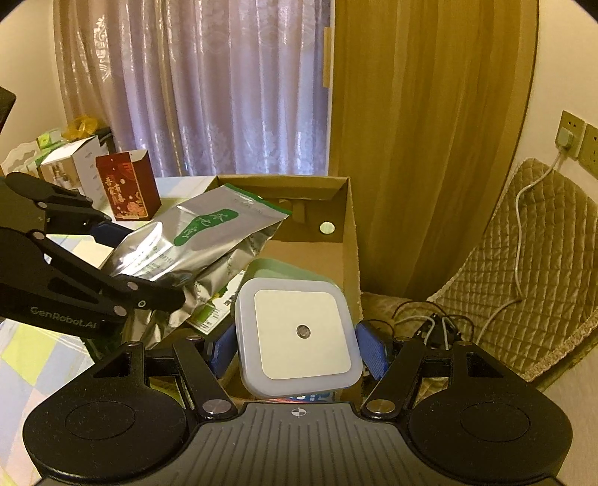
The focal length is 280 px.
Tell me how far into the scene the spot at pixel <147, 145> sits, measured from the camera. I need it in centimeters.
Estimated at 144.5 cm.
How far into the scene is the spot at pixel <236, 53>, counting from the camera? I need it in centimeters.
Estimated at 114.0 cm.
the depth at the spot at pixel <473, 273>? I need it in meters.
Looks like 0.657 m.
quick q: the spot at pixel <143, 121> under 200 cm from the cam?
Yep.
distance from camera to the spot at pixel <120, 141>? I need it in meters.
Around 1.440 m.
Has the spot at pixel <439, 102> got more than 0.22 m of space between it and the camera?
Yep.
